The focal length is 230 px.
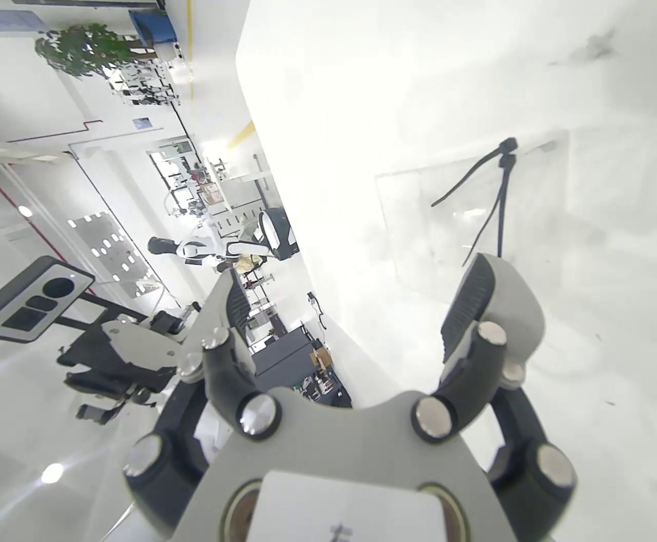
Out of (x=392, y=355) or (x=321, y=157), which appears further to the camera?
(x=392, y=355)

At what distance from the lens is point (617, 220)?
103 millimetres

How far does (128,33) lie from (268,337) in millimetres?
6140

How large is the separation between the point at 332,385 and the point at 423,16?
4.898 metres

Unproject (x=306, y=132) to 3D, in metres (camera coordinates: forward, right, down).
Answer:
(0.306, -0.056, -0.163)

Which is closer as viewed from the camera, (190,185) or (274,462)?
(274,462)

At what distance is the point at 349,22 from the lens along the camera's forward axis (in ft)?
0.585

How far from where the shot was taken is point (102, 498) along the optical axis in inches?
135.83

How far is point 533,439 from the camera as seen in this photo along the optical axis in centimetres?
6.2

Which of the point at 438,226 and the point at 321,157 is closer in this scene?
the point at 438,226

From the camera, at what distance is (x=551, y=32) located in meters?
0.096

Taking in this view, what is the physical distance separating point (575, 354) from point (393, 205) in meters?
0.167

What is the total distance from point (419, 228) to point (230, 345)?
17.6 centimetres

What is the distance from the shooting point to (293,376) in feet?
14.169

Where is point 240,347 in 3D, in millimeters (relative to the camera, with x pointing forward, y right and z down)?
(80, -38, 33)

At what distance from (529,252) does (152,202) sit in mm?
7210

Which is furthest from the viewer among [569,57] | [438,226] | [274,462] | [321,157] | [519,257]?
[321,157]

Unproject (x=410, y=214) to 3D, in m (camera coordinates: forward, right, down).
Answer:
(0.209, 0.057, -0.036)

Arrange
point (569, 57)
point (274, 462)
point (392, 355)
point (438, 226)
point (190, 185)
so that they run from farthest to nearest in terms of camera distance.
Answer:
point (190, 185), point (392, 355), point (438, 226), point (569, 57), point (274, 462)

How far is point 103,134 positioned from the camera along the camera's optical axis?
4.751 m

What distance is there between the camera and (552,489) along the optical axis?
0.171 feet

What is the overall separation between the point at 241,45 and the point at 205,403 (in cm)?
49.5

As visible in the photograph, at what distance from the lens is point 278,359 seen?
4.717 m
